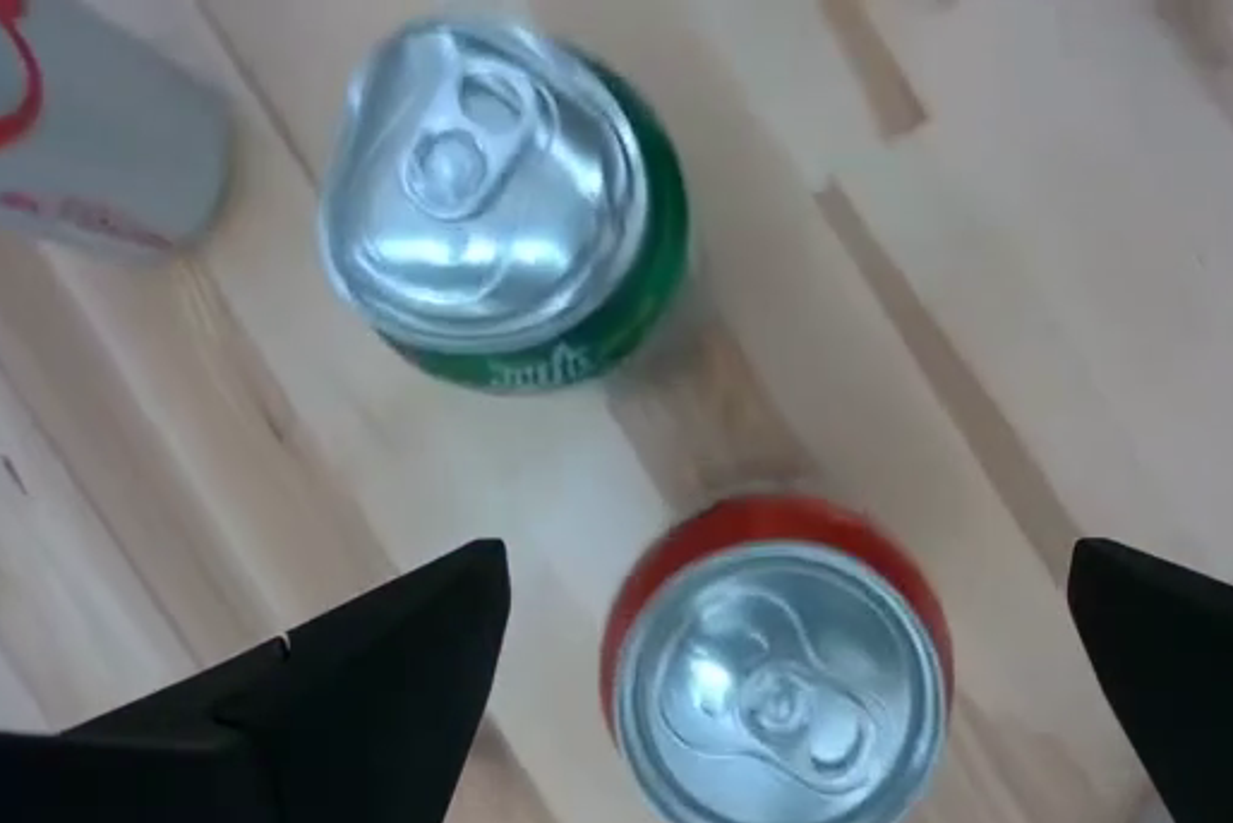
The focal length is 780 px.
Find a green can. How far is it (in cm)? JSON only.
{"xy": [500, 224], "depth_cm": 11.6}
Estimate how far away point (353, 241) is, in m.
0.119
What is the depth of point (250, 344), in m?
0.246
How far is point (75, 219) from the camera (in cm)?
20.5
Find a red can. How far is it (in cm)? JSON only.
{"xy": [771, 692], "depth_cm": 12.1}
